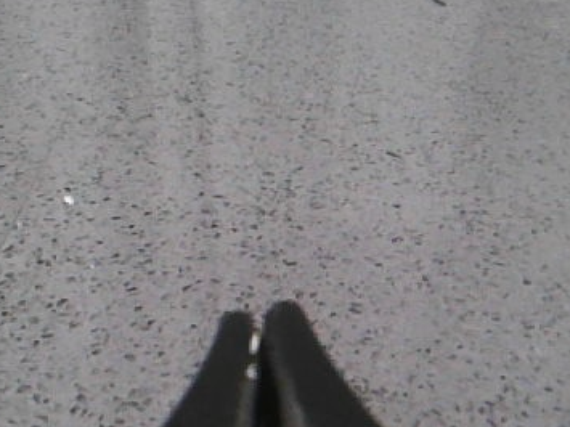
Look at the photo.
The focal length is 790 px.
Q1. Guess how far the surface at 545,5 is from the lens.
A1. It's about 44.3cm away.

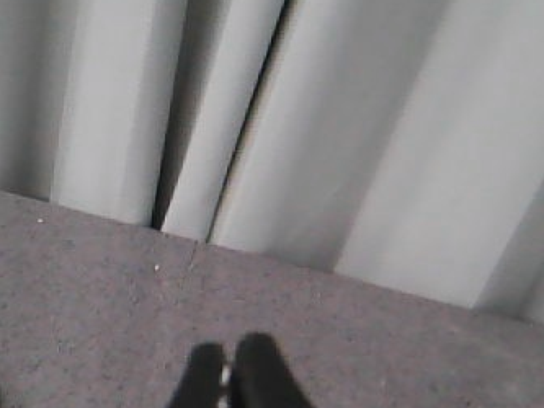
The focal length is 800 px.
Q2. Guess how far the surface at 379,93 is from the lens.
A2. It's about 64.0cm away.

